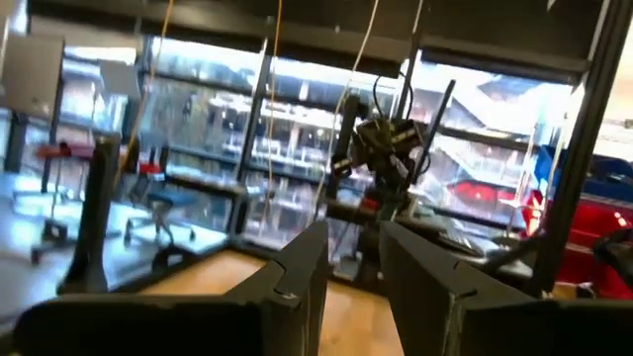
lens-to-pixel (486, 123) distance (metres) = 2.9
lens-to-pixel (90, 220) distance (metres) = 1.9
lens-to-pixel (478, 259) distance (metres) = 0.9
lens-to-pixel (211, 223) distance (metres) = 3.2
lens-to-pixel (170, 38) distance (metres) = 3.4
